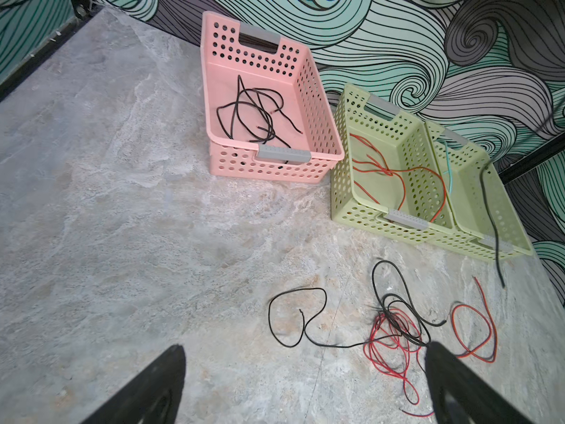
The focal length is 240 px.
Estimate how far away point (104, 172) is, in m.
0.31
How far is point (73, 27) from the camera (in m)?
0.45
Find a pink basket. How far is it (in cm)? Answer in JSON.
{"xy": [284, 71], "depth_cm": 53.6}
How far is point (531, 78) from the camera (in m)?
0.58
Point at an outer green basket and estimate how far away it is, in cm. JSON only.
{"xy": [402, 137], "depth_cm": 59.2}
